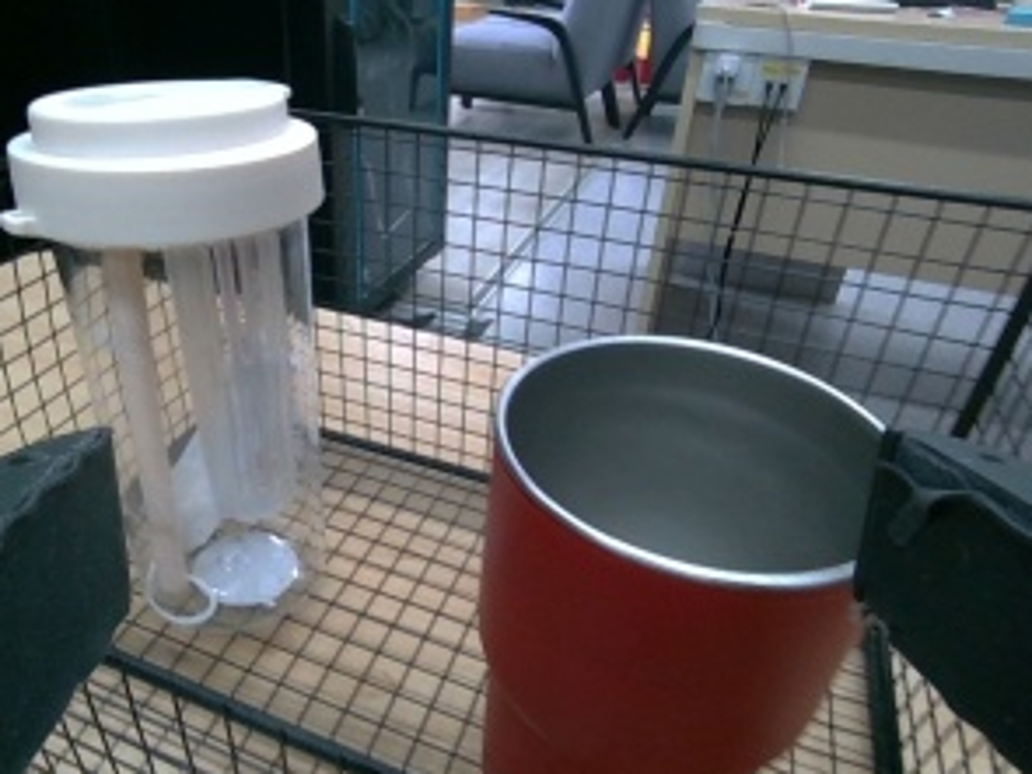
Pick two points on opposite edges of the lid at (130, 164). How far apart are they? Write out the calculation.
Actual span ≈ 7.9 cm
Opposite edges: (12, 164), (320, 164)
Span in pixels = 320 - 12 = 308 px
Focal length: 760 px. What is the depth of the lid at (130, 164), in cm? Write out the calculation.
Distance = focal length · actual span / span in pixels = 760 · 7.9 / 308 = 19.5 cm
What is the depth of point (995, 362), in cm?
24.5
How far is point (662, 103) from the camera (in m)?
3.744
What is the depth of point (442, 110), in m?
1.983
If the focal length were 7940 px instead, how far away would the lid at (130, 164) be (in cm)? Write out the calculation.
Distance = focal length · actual span / span in pixels = 7940 · 7.9 / 308 = 203.7 cm
